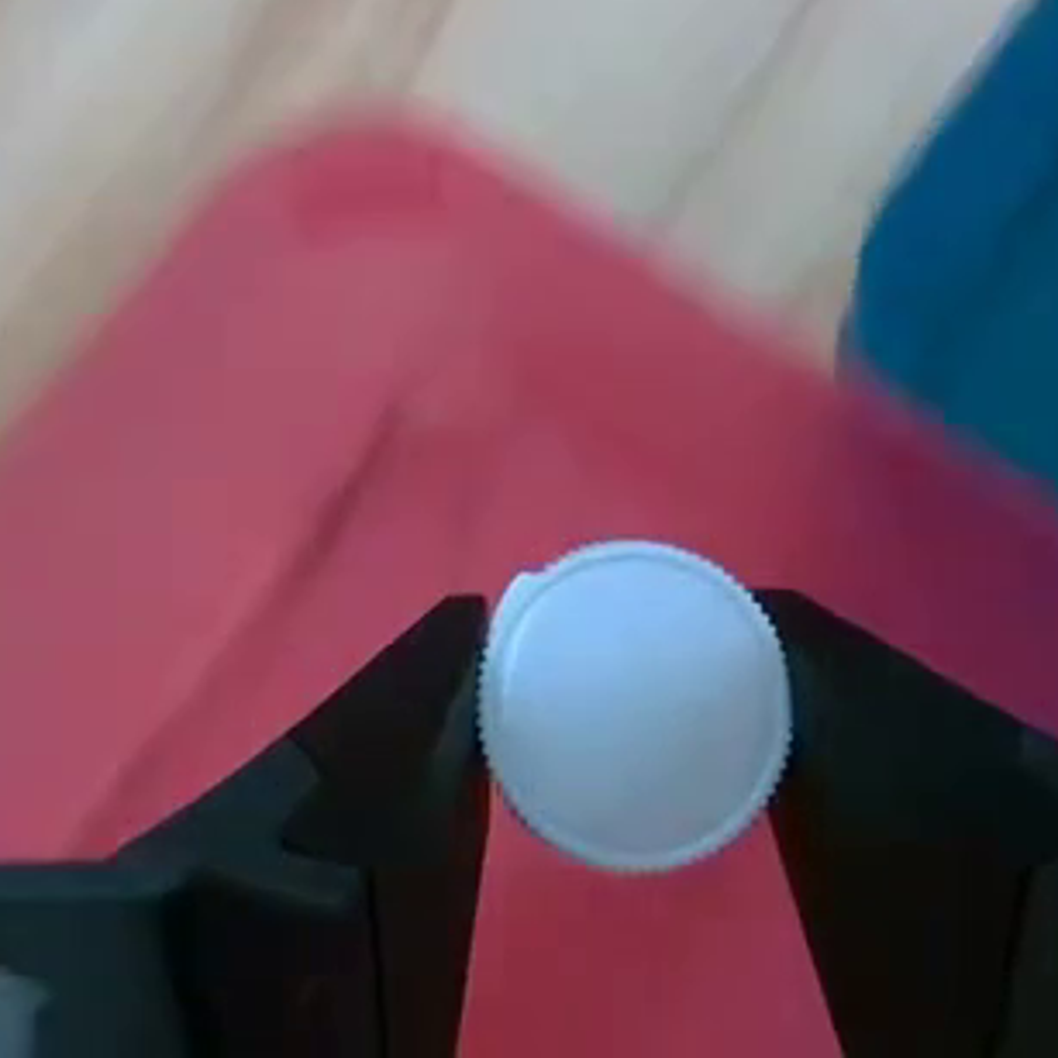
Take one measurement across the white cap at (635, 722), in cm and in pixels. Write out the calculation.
Real span ≈ 2.6 cm
Edges: (635, 542), (635, 873)
Apparent span = 873 - 542 = 331 px
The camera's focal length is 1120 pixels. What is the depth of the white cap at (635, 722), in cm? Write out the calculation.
Distance from the camera = focal length × real span / apparent span = 1120 × 2.6 / 331 = 8.8 cm
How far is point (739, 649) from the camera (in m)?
0.09
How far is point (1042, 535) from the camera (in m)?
0.11
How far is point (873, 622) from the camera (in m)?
0.16
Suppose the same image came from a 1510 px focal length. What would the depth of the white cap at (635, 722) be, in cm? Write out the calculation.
Distance from the camera = focal length × real span / apparent span = 1510 × 2.6 / 331 = 11.9 cm
